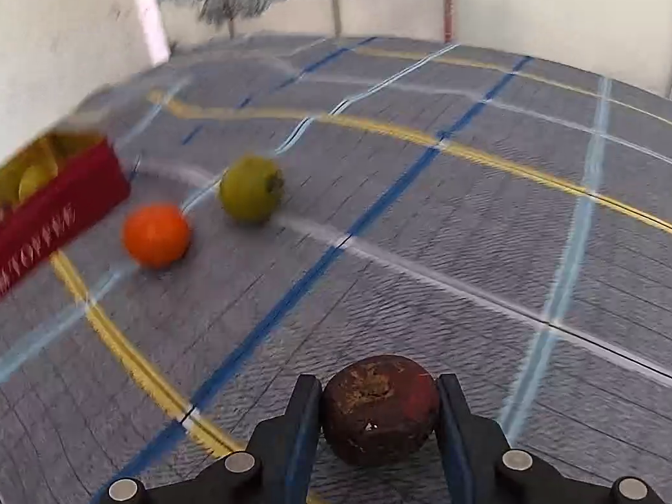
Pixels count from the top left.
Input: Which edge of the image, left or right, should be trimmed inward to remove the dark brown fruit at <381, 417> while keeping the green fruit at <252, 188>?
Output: right
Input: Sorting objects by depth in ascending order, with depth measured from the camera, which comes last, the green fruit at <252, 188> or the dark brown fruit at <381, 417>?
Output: the green fruit
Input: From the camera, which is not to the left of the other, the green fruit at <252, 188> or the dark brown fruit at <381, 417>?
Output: the dark brown fruit
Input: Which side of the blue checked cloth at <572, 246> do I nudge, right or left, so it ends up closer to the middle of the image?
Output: right
